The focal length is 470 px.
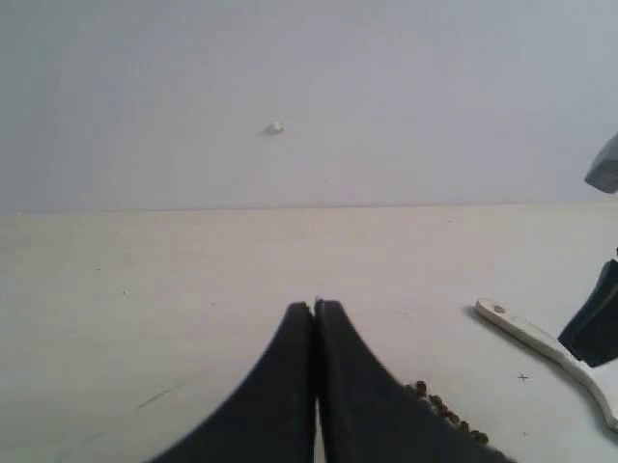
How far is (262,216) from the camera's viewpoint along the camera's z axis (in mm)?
697

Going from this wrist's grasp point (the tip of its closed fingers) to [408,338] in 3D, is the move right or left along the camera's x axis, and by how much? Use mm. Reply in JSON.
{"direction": "right", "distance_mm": 97}

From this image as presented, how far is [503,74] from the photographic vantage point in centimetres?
71.0

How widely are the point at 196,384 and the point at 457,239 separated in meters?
0.438

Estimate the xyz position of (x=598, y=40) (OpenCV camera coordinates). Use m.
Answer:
(0.435, -0.253, 0.718)

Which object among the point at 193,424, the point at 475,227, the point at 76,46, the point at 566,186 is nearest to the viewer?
the point at 193,424

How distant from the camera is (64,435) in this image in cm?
33.1

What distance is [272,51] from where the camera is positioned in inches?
24.56

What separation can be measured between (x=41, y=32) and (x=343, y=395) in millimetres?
616

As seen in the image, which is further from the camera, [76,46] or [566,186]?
[566,186]

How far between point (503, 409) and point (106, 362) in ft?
1.078

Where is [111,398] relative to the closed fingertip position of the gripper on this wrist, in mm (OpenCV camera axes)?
(-150, 112, 245)

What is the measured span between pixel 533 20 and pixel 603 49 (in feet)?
0.447

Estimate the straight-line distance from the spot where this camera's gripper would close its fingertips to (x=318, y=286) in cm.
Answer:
41.8

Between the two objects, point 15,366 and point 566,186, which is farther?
point 566,186

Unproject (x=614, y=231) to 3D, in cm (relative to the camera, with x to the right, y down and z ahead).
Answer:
(48.8, 3.5, 76.3)

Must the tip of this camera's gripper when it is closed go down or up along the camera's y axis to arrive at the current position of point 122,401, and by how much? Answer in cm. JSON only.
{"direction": "down", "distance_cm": 11.3}

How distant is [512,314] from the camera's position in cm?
50.2

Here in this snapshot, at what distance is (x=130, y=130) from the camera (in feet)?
2.055

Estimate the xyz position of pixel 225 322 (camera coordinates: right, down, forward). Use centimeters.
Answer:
(-7.9, 10.9, 46.1)

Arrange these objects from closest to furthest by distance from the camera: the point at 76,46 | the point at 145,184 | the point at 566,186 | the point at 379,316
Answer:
the point at 379,316 < the point at 76,46 < the point at 145,184 < the point at 566,186

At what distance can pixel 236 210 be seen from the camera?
2.317 feet

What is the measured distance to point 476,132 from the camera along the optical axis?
2.450ft

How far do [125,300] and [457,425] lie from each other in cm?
32.6

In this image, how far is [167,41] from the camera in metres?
0.589

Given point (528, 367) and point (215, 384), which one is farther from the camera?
point (528, 367)

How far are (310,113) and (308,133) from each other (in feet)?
0.099
